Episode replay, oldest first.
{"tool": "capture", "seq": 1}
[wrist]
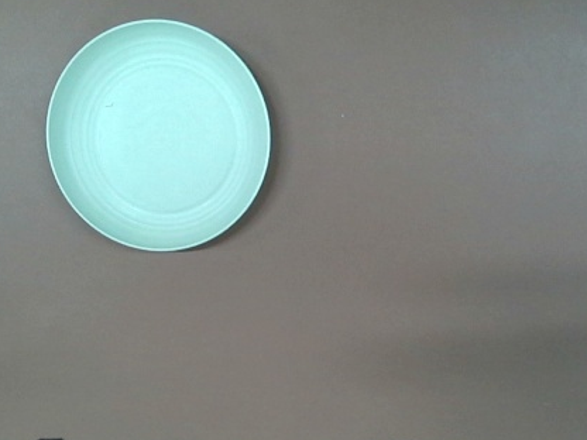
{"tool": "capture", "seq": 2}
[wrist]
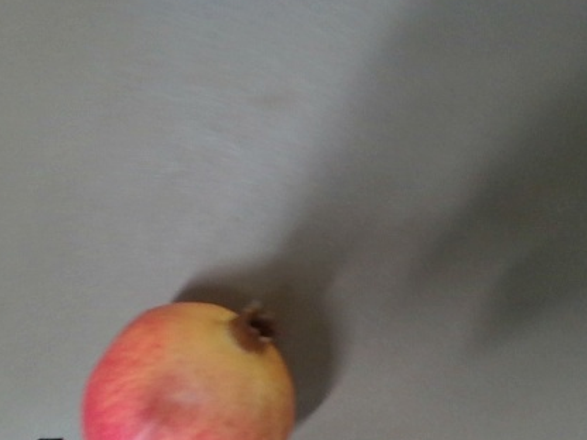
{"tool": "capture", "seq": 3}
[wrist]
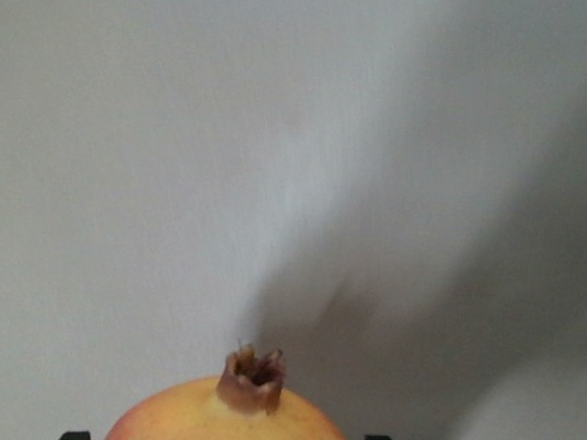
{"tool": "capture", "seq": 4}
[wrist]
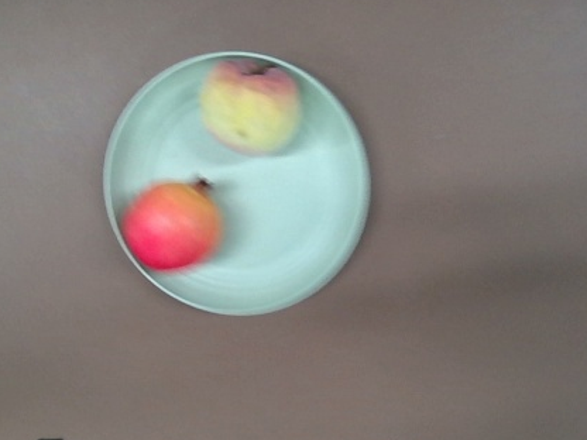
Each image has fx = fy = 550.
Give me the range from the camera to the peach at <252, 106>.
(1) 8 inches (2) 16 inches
2
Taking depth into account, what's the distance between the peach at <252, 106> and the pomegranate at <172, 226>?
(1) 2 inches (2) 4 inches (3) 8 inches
2
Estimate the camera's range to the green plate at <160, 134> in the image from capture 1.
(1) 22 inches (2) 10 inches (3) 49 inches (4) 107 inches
1
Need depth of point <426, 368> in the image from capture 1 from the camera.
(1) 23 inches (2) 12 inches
1
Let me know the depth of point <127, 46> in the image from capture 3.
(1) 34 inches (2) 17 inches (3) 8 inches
3
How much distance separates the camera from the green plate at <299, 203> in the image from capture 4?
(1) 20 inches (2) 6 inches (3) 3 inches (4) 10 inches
1
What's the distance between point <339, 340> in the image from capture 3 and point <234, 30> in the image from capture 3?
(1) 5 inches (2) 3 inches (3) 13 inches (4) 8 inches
1
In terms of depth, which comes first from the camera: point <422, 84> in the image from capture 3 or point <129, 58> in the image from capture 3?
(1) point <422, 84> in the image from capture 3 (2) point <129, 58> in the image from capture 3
1
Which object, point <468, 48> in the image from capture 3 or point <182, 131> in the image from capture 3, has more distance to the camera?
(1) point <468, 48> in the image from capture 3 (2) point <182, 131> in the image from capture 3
2
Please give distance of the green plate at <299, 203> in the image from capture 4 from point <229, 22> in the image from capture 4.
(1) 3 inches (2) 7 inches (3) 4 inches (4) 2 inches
2
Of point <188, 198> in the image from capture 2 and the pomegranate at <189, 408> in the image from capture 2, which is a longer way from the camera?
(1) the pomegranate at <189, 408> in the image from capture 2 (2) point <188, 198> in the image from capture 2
2
